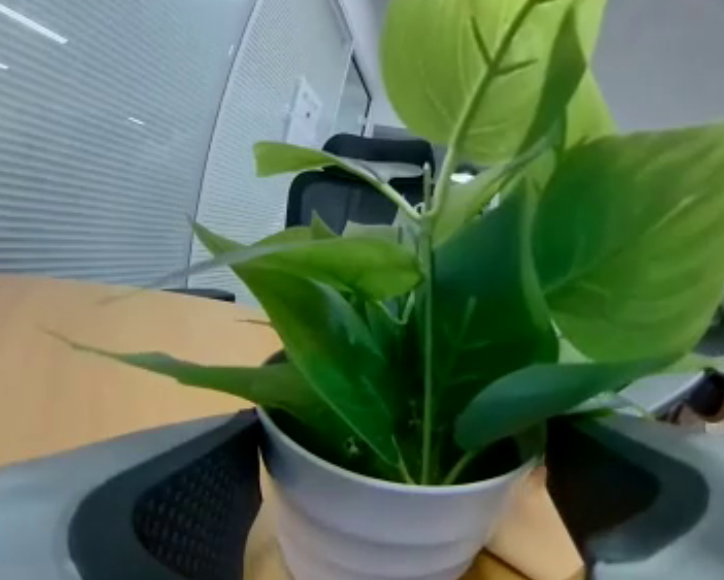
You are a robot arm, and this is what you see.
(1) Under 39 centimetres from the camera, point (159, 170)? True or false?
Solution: false
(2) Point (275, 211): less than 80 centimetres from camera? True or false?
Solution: false
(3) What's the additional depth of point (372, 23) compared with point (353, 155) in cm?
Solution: 133.0 centimetres
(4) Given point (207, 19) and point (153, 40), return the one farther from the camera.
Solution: point (207, 19)
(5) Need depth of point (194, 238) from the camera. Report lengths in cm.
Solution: 112.5 centimetres
